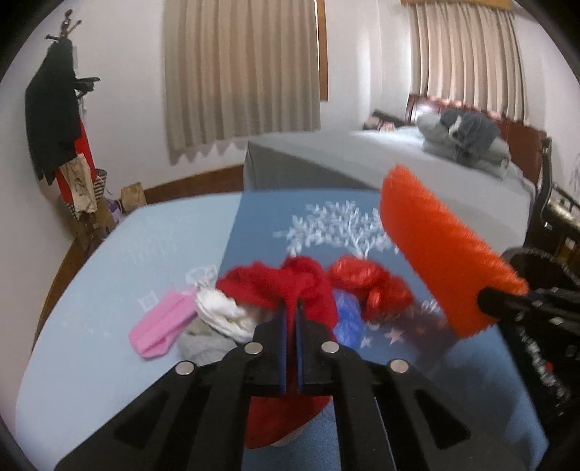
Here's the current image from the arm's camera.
At which pixel can you see the table, and how far away, in centimeters? (Use "NOT_FOUND" if it's out of view.) Answer: (109, 283), 22.6 cm
